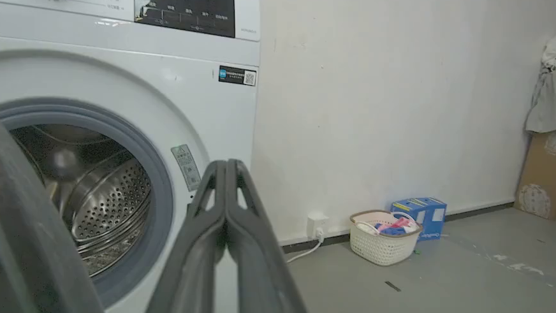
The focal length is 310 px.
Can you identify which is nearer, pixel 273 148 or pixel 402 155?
pixel 273 148

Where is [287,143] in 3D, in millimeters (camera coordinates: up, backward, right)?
(51, -1236, 32)

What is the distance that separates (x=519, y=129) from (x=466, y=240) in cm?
88.3

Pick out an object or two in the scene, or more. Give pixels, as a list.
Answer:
- washing machine door (6, 229)

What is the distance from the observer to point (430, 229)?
5.495 feet

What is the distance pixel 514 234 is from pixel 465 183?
0.36m

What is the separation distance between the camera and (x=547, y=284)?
1.37 m

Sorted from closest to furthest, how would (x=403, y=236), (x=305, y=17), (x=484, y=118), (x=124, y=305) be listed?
(x=124, y=305)
(x=305, y=17)
(x=403, y=236)
(x=484, y=118)

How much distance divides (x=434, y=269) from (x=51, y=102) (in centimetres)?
149.8

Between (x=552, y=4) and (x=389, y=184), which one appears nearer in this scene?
(x=389, y=184)

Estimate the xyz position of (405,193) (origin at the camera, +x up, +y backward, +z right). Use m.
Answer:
(-0.189, -1.681, 0.636)

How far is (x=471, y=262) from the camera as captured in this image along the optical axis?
4.894ft

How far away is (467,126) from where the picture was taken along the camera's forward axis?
5.886 ft

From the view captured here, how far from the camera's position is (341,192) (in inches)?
57.06

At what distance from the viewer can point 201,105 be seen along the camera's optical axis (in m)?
0.46

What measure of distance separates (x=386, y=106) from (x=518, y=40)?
39.94 inches

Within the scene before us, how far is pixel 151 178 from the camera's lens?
0.45 meters

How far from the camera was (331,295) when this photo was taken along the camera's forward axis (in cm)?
113.8
